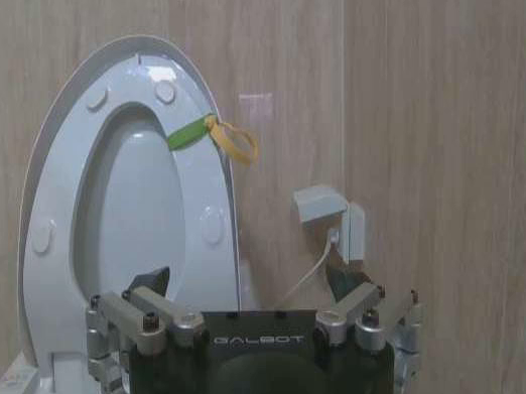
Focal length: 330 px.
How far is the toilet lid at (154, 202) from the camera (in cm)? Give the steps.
True size ≈ 36.5 cm
Edges: (22, 209), (233, 199)
Size in pixels = √((233 - 22)² + (209 - 199)²) = 211 px
Depth = focal length × true size / size in pixels = 330 × 36.5 / 211 = 57.1 cm
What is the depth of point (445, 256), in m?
0.466
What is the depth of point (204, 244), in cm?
54.3
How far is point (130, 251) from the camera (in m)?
0.603
